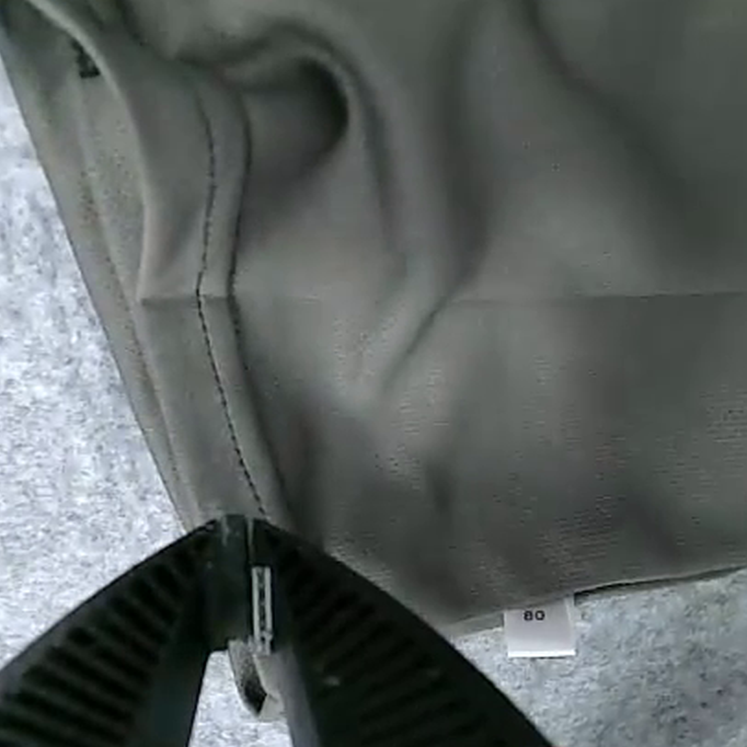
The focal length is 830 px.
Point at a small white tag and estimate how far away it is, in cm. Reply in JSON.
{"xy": [540, 626], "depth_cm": 19.7}
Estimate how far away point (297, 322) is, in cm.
16.2
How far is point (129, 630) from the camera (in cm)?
10.3
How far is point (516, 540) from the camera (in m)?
0.189
